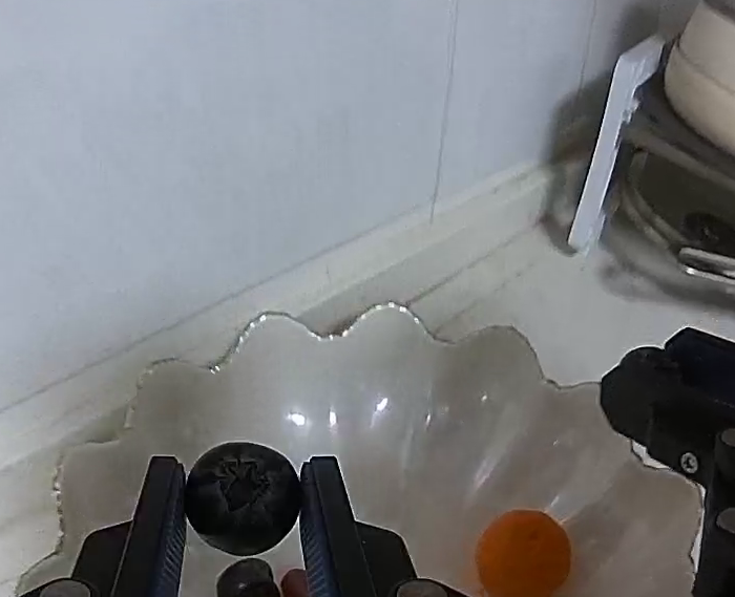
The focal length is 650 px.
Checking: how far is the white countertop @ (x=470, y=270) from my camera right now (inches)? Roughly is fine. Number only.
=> 19
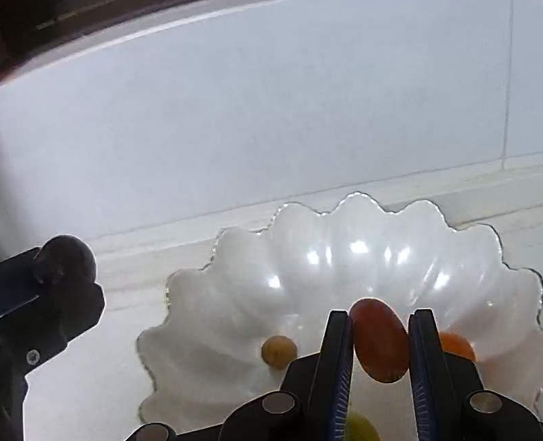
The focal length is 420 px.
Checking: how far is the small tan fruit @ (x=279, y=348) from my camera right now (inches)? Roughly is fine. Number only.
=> 12
